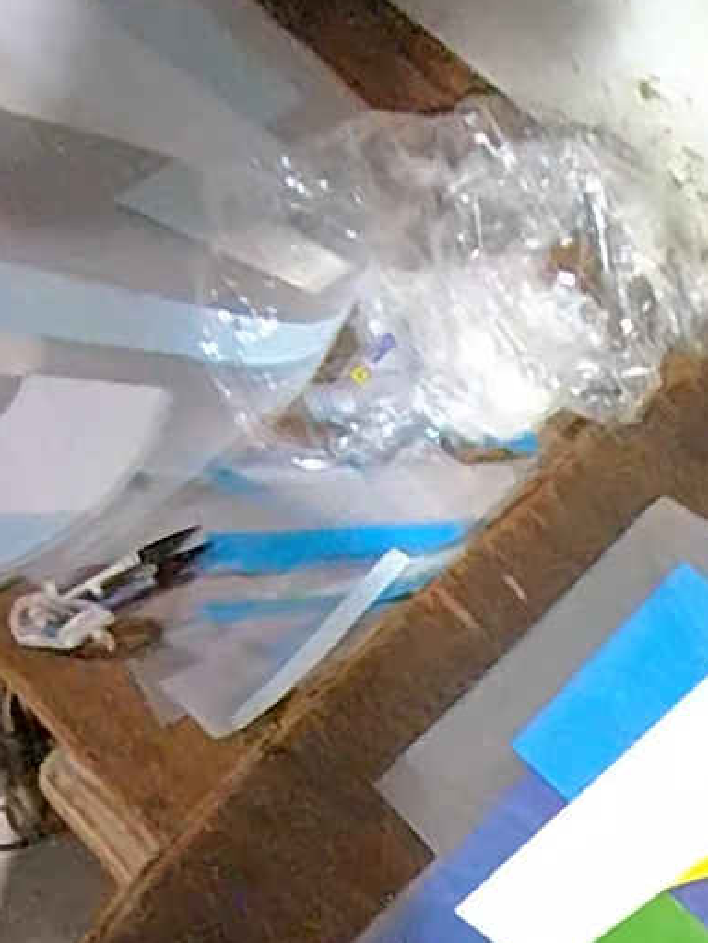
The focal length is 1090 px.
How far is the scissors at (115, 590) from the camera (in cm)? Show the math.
Edges: (8, 623), (207, 544)
True span across the line of sight ~ 13.4 cm
Apparent span = sqrt((207 - 8)**2 + (623 - 544)**2) = 214 px
Depth = focal length * true span / apparent span = 1090 * 13.4 / 214 = 68.3 cm
